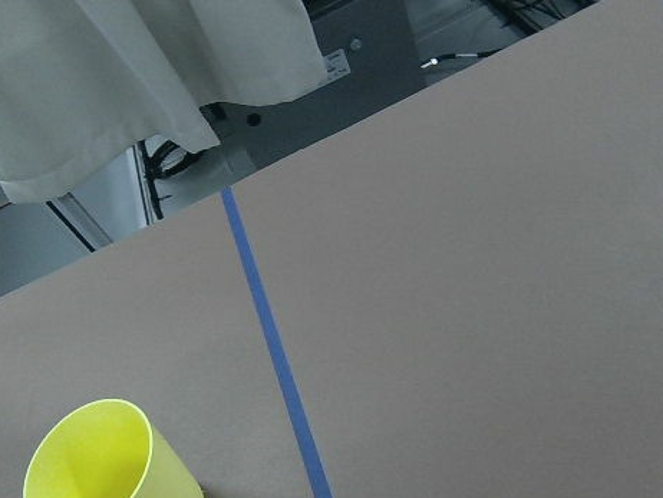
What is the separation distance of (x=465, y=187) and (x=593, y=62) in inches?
5.98

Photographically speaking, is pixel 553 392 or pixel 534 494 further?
pixel 553 392

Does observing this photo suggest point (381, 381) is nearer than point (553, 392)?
No

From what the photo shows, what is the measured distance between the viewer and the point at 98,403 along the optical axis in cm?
35.9

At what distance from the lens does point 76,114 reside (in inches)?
43.99

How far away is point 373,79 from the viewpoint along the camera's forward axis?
1521mm

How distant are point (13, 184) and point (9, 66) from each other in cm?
20.1

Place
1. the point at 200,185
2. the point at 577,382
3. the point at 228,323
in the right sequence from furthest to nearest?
the point at 200,185, the point at 228,323, the point at 577,382

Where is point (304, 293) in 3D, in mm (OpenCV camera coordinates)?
(-19, 32, 481)

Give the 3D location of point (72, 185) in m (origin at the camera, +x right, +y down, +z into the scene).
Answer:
(-0.462, -0.113, 1.171)

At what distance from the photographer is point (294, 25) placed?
1058 millimetres

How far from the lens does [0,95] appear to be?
3.404ft

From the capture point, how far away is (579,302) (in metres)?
0.406

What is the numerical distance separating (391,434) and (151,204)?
1.560 meters

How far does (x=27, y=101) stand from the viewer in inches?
41.91

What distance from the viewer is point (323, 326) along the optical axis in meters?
0.457

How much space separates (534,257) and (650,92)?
16.6 centimetres

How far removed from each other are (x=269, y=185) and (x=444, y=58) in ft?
4.247

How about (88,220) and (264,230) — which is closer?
(264,230)

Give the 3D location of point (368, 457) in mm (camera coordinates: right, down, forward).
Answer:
(21, 121, 385)

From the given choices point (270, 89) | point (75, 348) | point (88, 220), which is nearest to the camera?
point (75, 348)

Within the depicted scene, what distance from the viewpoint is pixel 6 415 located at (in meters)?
0.499

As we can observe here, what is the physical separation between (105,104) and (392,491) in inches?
37.71
